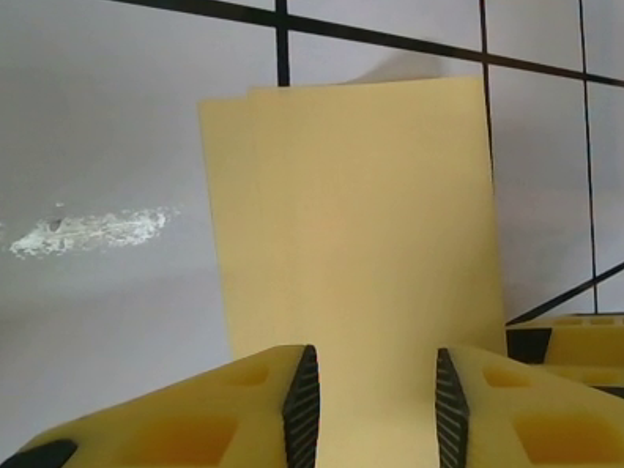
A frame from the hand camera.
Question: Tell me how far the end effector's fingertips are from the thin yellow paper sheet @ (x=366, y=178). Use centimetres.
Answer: 8.0 cm

